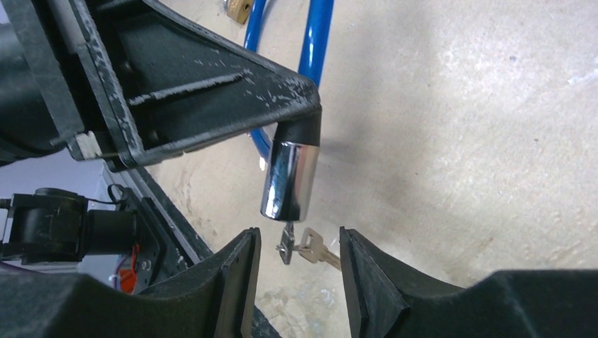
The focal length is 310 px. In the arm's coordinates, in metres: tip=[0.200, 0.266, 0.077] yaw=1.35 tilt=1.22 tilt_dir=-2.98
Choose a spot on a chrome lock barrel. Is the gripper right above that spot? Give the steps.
Chrome lock barrel: pixel (288, 179)
Going straight down, the gripper lands at: (300, 227)
Error right in the image ~ 0.002 m
Error up in the image ~ 0.022 m
Image right, in the arm's axes = (cos(yaw), sin(yaw)) = (cos(1.35), sin(1.35)) = (0.219, 0.976)
Image up, in the arm's axes = (-sin(yaw), cos(yaw)) = (-0.976, 0.219)
Move = error right * image right + error up * image up = 0.002 * (0.219, 0.976) + 0.022 * (-0.976, 0.219) = (-0.021, 0.007) m
Goal = tip + move = (0.200, 0.266) + (-0.021, 0.007) = (0.179, 0.273) m
Length of the move = sqrt((-0.021)**2 + 0.007**2) = 0.022 m
Lined up (within 0.02 m)? 0.022 >= 0.02, so no
